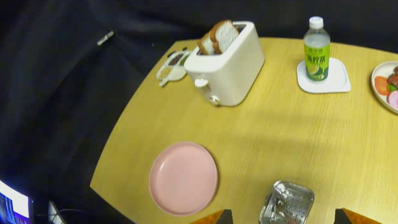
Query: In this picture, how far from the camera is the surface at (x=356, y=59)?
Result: Around 17.9 inches.
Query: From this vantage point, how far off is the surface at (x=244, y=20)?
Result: Estimated at 27.7 inches.
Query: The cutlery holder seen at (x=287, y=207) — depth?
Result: Roughly 12.6 inches.
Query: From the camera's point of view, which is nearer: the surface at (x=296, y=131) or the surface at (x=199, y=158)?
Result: It looks like the surface at (x=296, y=131) is nearer.
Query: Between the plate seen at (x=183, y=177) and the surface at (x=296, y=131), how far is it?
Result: The distance is about 11.9 inches.
